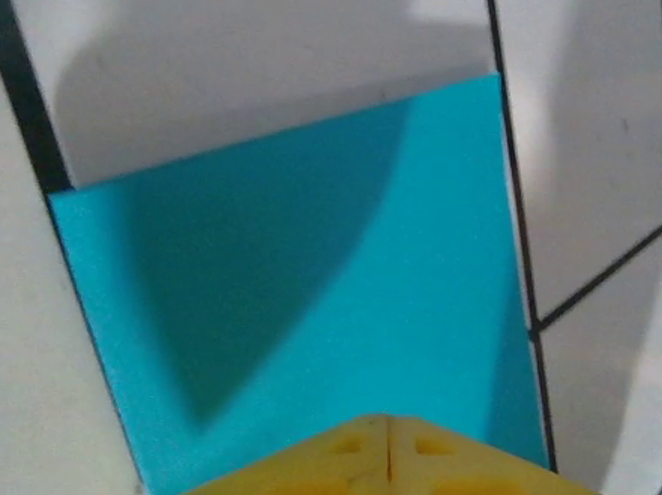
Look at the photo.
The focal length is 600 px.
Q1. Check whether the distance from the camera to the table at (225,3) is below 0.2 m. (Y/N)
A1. Y

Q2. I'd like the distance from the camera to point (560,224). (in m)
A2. 0.157

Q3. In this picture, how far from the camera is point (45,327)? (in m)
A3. 0.078

